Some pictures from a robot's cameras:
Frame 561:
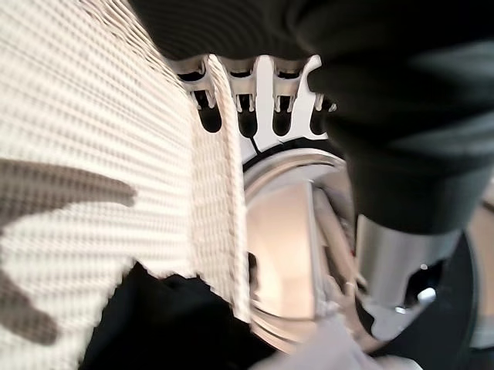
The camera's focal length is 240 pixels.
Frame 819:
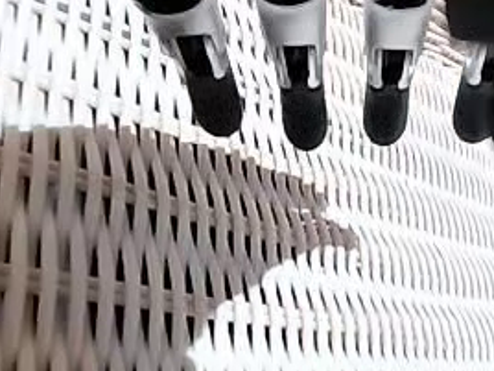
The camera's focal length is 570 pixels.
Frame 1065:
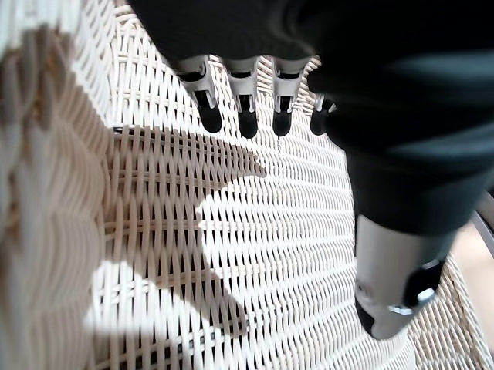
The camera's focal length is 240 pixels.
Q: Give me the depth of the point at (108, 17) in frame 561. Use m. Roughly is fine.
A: 0.23
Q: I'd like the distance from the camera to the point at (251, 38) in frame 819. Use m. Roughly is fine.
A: 0.23
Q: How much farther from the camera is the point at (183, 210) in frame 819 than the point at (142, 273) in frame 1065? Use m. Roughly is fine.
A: 0.05
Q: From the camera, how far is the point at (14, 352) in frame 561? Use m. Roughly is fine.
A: 0.13
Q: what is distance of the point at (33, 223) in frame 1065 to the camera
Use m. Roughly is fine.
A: 0.06
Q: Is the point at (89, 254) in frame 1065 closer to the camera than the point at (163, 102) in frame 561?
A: yes
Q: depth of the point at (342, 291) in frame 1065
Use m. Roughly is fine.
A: 0.21
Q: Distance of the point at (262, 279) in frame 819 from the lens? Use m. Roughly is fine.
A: 0.16
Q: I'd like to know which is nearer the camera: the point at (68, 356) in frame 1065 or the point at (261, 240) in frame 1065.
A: point at (68, 356) in frame 1065
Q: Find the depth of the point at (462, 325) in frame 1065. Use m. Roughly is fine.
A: 0.25
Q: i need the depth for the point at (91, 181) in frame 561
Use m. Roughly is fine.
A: 0.20
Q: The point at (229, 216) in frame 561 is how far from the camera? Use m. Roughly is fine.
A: 0.27
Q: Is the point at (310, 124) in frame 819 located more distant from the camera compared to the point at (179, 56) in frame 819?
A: yes
